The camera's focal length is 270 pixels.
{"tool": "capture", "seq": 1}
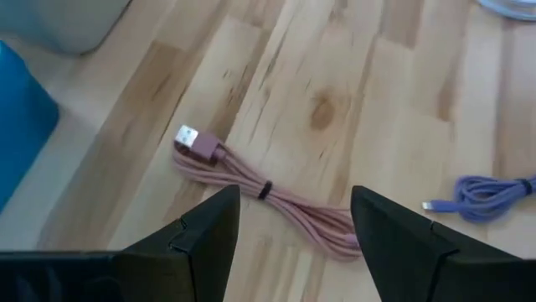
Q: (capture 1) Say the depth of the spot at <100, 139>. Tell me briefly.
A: 201 millimetres from the camera.
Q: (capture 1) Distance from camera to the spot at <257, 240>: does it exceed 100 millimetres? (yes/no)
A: Yes.
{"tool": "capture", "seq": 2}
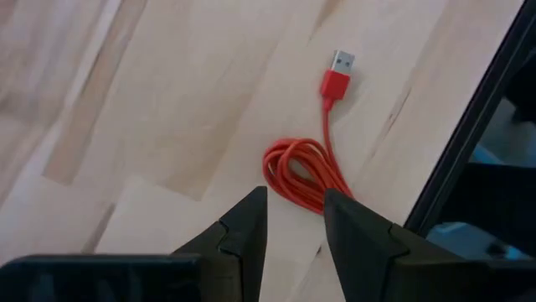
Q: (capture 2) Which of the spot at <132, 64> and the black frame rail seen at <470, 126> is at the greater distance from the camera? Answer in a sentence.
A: The black frame rail seen at <470, 126> is the more distant one.
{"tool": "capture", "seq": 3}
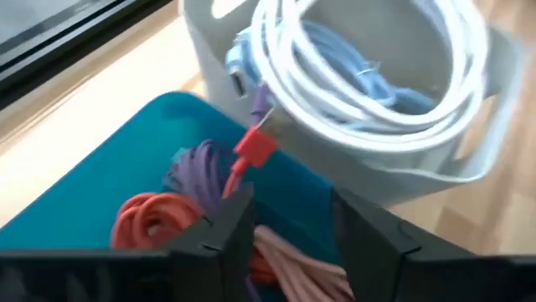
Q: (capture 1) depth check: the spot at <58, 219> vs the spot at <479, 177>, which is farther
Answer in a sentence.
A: The spot at <479, 177> is the more distant one.
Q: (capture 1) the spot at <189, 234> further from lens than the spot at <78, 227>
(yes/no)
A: No.
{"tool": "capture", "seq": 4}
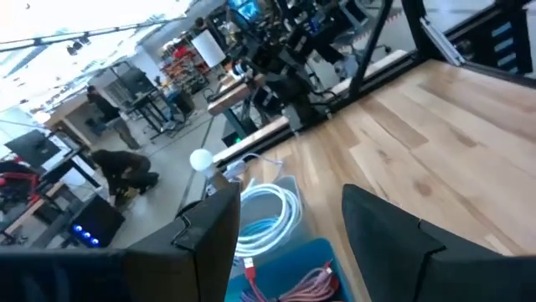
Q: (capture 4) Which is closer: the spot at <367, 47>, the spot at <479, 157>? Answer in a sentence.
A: The spot at <479, 157> is in front.
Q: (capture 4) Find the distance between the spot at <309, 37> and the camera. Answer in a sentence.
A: I'd estimate 606 millimetres.
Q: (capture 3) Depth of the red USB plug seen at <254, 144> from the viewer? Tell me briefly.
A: Roughly 130 millimetres.
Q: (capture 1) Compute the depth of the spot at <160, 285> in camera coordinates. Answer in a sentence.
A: It's 46 millimetres away.
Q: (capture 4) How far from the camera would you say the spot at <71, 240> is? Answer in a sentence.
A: I'd estimate 3463 millimetres.
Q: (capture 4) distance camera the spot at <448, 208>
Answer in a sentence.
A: The camera is 396 millimetres from the spot at <448, 208>.
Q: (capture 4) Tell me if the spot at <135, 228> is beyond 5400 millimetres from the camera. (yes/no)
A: No.
